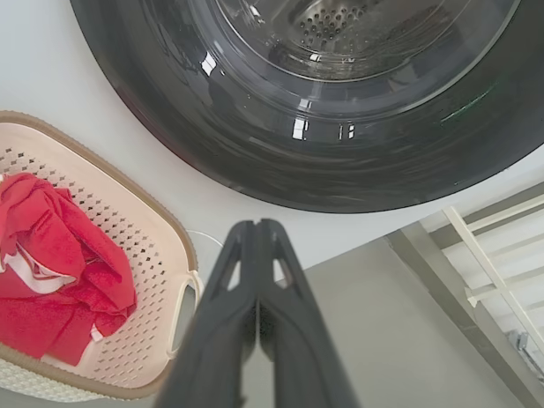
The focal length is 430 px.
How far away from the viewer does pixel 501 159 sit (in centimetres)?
43.7

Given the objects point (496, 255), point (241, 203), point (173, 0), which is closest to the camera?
point (173, 0)

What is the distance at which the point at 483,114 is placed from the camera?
44.0cm

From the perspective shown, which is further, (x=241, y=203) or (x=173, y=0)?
(x=241, y=203)

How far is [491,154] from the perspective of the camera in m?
0.44

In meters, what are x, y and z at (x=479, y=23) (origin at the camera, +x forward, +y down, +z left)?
(0.413, -0.176, -0.202)

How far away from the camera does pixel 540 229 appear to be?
5.388 feet

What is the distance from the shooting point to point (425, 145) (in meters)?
0.47

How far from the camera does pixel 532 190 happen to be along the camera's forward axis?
1.58 metres

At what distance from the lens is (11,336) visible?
44.3 cm

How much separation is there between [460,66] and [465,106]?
41 mm

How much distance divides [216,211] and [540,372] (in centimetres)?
202.8

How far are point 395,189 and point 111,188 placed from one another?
0.35 meters

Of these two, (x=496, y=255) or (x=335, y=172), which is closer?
(x=335, y=172)

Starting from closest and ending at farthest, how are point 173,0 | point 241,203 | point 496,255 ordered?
point 173,0, point 241,203, point 496,255

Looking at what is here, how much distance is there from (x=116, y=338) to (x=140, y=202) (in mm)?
185

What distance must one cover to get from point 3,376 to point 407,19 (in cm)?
54.7

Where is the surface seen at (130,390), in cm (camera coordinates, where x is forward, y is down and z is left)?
(40.9, 18.1, 13.7)

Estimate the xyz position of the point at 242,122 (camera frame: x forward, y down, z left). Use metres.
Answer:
(0.479, -0.092, 0.034)

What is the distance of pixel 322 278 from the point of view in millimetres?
1177

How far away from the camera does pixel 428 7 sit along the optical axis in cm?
42.6

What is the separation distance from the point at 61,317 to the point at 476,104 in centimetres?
52.3
